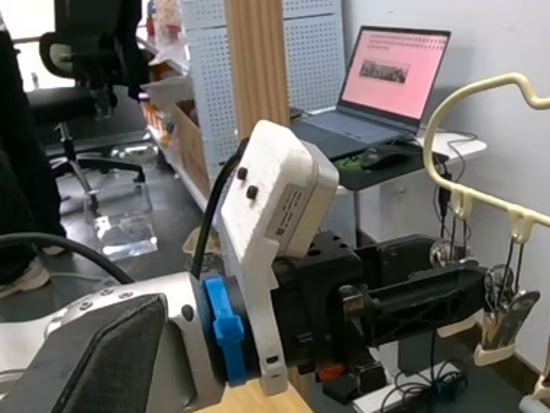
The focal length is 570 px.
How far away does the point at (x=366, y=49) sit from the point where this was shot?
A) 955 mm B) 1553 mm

B)

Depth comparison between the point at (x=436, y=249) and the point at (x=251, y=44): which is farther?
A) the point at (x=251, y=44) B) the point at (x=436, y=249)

A)

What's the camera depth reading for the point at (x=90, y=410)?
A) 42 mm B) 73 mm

B)

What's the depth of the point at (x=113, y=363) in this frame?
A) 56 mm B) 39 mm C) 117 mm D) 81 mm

D)

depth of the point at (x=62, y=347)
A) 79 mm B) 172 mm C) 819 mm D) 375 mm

A)

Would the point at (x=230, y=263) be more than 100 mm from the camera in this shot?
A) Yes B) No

A)

